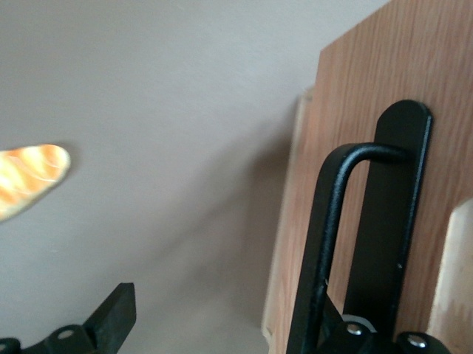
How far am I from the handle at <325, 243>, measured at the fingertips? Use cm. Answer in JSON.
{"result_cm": 7.4}
